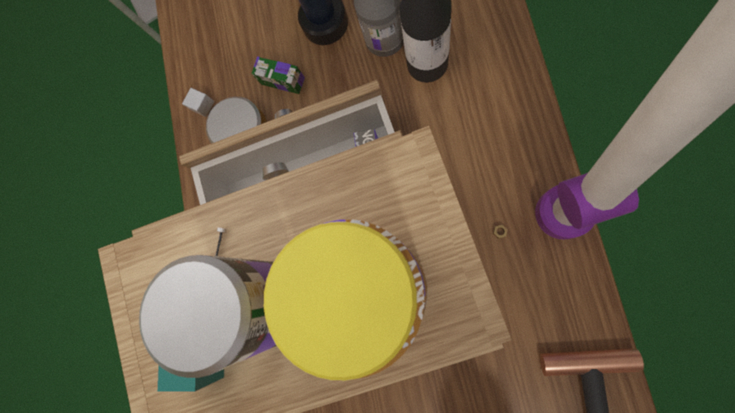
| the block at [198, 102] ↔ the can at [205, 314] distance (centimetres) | 50 |
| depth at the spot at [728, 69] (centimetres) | 22 |
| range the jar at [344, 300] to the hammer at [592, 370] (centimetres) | 44 |
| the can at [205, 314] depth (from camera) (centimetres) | 24 |
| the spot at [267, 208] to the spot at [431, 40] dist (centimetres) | 30 |
